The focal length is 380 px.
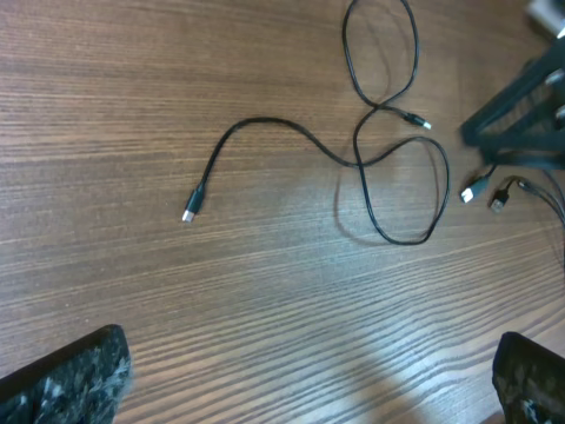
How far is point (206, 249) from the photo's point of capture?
0.286m

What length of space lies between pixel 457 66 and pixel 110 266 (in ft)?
1.355

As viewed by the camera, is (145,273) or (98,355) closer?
(98,355)

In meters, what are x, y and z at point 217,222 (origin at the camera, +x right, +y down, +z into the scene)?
(-0.048, 0.008, 0.291)

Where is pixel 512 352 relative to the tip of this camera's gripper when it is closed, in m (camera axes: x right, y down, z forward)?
(0.046, -0.001, -0.012)

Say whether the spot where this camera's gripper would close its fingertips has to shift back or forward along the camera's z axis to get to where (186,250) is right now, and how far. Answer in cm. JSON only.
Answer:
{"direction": "forward", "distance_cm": 18.5}

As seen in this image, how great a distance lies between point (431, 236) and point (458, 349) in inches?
5.25

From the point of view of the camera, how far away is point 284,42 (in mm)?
323

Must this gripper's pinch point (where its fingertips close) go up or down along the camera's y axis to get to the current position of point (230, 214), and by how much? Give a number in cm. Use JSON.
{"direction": "up", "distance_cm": 3.2}

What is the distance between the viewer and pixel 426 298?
38.9cm

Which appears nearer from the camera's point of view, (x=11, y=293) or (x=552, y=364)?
(x=552, y=364)

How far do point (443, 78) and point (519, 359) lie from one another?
0.402 metres

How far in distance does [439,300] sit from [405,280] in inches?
2.23

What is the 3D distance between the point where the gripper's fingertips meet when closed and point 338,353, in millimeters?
261

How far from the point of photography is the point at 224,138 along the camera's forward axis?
0.296m

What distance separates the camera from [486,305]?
434 mm

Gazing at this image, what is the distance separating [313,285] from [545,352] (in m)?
0.256

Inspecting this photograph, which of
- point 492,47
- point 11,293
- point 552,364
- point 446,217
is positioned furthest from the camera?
point 492,47

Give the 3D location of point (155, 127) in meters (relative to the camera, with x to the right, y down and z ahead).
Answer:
(-0.087, -0.058, 0.274)

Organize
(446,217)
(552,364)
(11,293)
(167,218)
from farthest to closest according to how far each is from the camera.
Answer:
(446,217) → (167,218) → (11,293) → (552,364)

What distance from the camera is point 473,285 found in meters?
0.424

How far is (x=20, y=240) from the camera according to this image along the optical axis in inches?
9.33

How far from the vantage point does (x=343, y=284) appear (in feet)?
1.117

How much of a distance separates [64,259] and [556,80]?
0.319 m

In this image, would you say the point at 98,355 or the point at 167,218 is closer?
the point at 98,355

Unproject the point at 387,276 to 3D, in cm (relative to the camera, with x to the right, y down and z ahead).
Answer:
(10.3, 6.3, 36.5)

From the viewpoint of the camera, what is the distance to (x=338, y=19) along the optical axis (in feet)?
1.151
